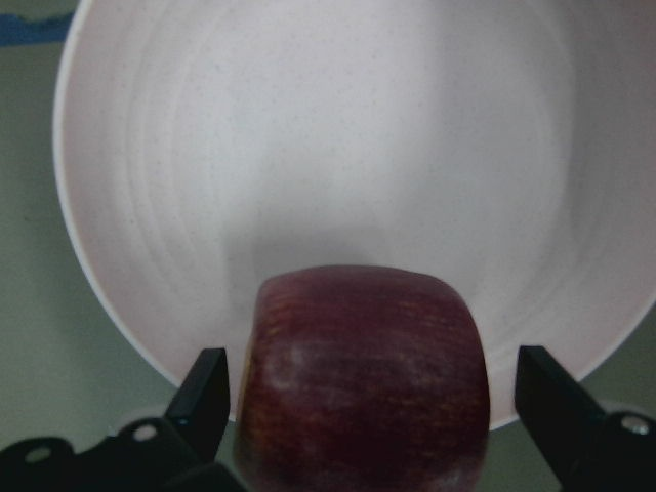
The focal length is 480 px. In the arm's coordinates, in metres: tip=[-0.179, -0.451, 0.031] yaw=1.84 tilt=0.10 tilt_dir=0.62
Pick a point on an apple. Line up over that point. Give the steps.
Apple: at (365, 395)
Spot straight below the gripper: (370, 360)
Gap right in the image ~ -0.006 m
Gap up in the image ~ 0.017 m (as if seen from straight overhead; perspective puts the point's pixel below the landing spot)
Image right, in the arm's axes = (cos(yaw), sin(yaw)) = (cos(1.84), sin(1.84)) = (-0.266, 0.964)
Image up, in the arm's axes = (-sin(yaw), cos(yaw)) = (-0.964, -0.266)
Move = gap right * image right + gap up * image up = -0.006 * (-0.266, 0.964) + 0.017 * (-0.964, -0.266) = (-0.015, -0.010) m
Goal = tip + move = (-0.179, -0.451) + (-0.015, -0.010) = (-0.194, -0.461) m
Length of the move = sqrt((-0.015)**2 + (-0.010)**2) = 0.018 m
Lined up to begin with (within 0.02 m)? 0.018 < 0.02, so yes
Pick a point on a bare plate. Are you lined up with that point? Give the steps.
Bare plate: at (244, 142)
Spot straight below the gripper: (370, 360)
Gap right in the image ~ -0.042 m
Gap up in the image ~ 0.070 m
Image right, in the arm's axes = (cos(yaw), sin(yaw)) = (cos(1.84), sin(1.84)) = (-0.266, 0.964)
Image up, in the arm's axes = (-sin(yaw), cos(yaw)) = (-0.964, -0.266)
Move = gap right * image right + gap up * image up = -0.042 * (-0.266, 0.964) + 0.070 * (-0.964, -0.266) = (-0.056, -0.059) m
Goal = tip + move = (-0.179, -0.451) + (-0.056, -0.059) = (-0.235, -0.510) m
Length of the move = sqrt((-0.056)**2 + (-0.059)**2) = 0.081 m
Lined up (within 0.02 m)? 0.081 >= 0.02, so no
